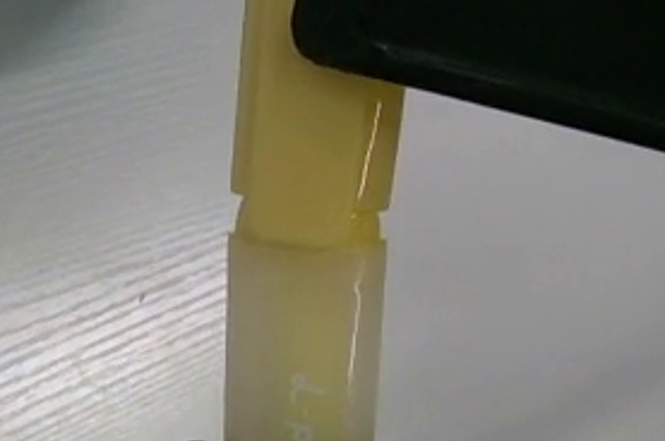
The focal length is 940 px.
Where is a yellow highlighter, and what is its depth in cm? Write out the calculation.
Position in the image: (318, 130)
Edges: (229, 308), (380, 320)
Span in pixels = sqrt((380 - 229)**2 + (320 - 308)**2) = 151 px
Actual span ~ 2.2 cm
Depth = focal length * actual span / span in pixels = 940 * 2.2 / 151 = 13.7 cm
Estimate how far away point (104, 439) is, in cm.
28.0
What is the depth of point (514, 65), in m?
0.11
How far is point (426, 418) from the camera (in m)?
0.32
